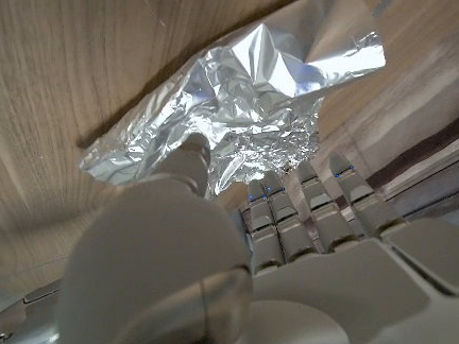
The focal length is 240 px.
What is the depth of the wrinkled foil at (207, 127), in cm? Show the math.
True size: about 28.5 cm
Endpoints: (102, 180), (381, 41)
Apparent size = sqrt((381 - 102)^2 + (180 - 41)^2) = 312 px
Depth = focal length * true size / apparent size = 240 * 28.5 / 312 = 21.9 cm
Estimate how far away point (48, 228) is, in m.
0.38
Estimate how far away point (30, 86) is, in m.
0.18
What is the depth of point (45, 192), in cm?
29.6
